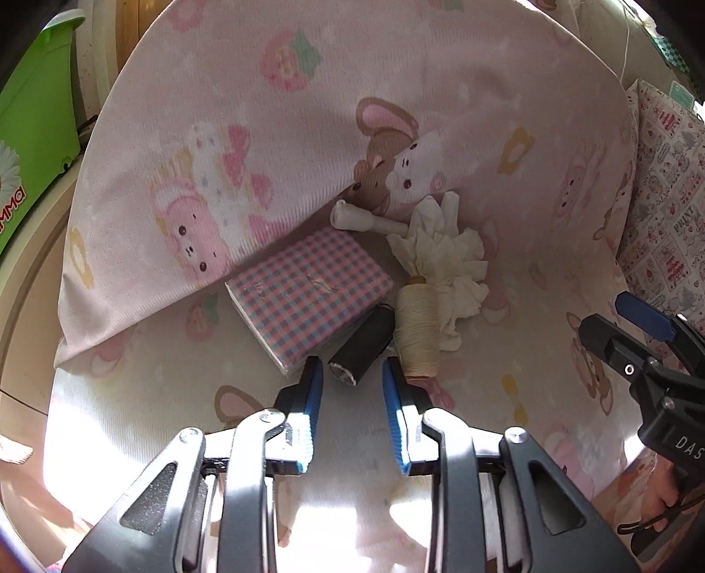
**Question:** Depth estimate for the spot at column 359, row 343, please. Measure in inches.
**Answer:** 5.1 inches

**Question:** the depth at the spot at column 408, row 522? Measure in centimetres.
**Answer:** 9.4 centimetres

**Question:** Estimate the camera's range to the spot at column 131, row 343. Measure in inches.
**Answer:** 4.9 inches

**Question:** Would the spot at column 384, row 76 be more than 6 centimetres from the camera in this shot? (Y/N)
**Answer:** Y

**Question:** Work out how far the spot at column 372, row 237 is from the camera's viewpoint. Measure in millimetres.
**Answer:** 166 millimetres

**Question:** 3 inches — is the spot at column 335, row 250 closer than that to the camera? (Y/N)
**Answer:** N

